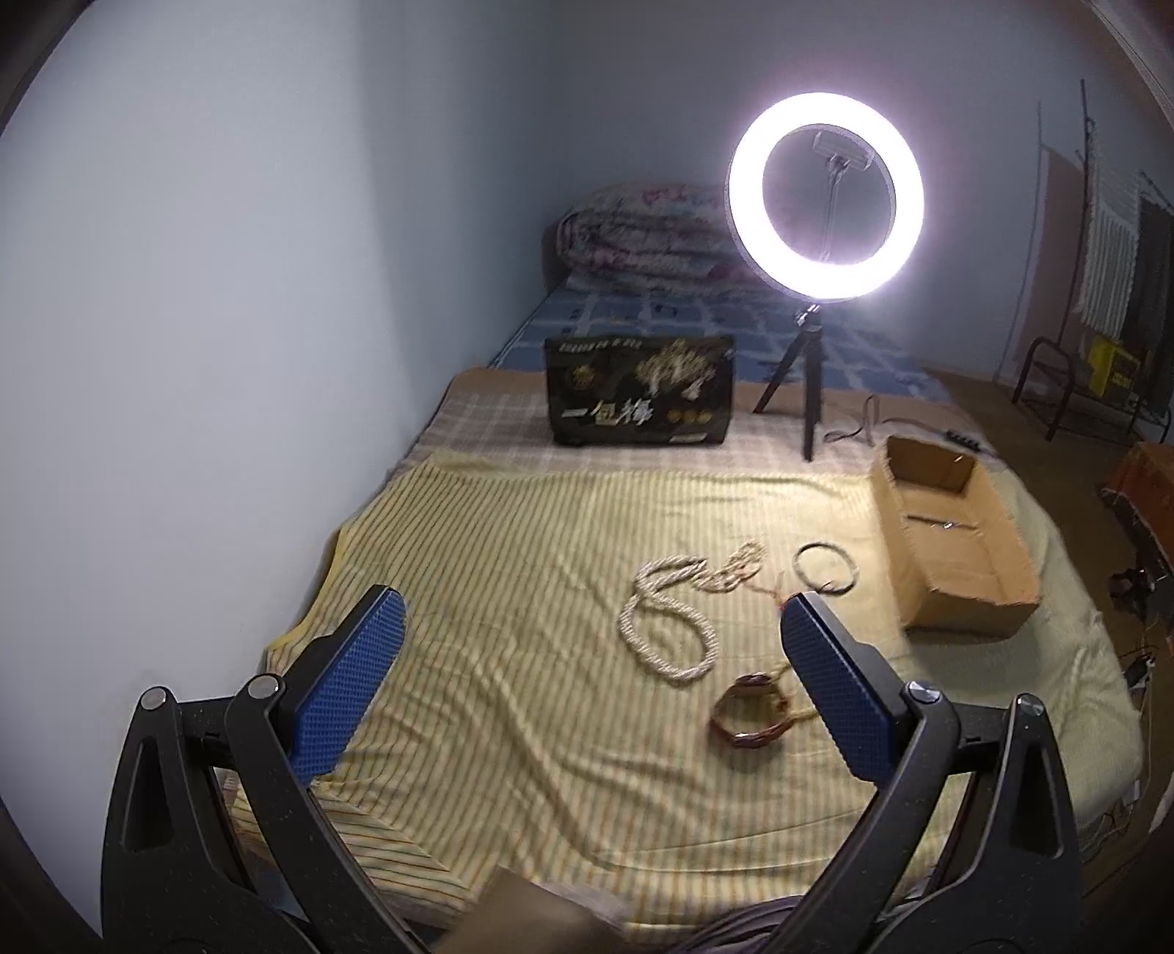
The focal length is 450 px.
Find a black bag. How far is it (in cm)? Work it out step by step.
Location: (613, 389)
Edge pixels: (547, 390), (732, 389)
Size in pixels = √((732 − 547)² + (390 − 389)²) = 185 px
True size ≈ 23.8 cm
Distance = focal length × true size ÷ size in pixels = 450 × 23.8 ÷ 185 = 57.9 cm
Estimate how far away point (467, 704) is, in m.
0.31
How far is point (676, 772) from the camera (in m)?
0.27
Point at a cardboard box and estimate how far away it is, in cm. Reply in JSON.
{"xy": [960, 564], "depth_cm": 38.2}
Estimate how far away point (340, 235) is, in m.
0.39
